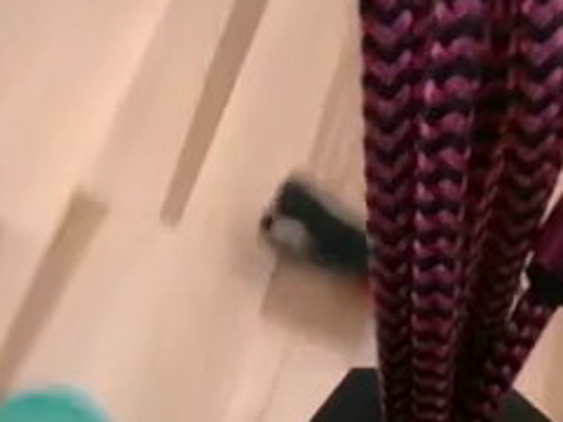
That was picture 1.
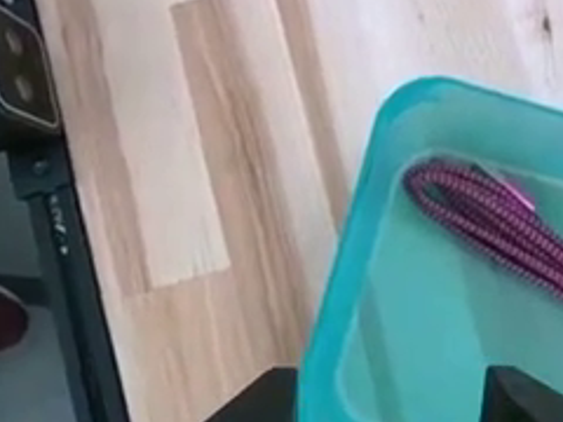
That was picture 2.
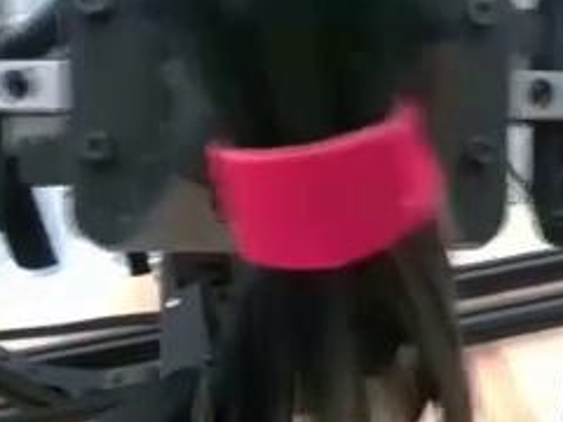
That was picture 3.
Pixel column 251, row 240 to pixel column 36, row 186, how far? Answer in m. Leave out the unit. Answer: 0.085
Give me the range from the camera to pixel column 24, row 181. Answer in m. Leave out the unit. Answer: 0.156
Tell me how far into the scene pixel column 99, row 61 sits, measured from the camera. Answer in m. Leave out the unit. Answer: 0.129
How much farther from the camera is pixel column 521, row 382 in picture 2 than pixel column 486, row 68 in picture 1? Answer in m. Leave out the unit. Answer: 0.029
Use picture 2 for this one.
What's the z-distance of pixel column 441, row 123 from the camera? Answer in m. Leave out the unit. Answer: 0.269
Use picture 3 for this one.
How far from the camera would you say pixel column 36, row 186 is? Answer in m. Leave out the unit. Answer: 0.156
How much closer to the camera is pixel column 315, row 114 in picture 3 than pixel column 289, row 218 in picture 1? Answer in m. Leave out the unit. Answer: 0.231
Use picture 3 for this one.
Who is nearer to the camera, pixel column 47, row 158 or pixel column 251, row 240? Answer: pixel column 251, row 240
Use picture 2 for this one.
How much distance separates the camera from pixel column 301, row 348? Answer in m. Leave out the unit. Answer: 0.302
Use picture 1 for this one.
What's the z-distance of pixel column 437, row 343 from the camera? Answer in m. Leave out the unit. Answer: 0.072
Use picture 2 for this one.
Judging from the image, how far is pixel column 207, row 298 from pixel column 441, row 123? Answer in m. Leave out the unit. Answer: 0.116
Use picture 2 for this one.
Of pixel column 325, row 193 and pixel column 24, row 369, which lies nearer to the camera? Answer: pixel column 325, row 193
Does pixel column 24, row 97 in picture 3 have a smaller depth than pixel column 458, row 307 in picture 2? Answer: yep
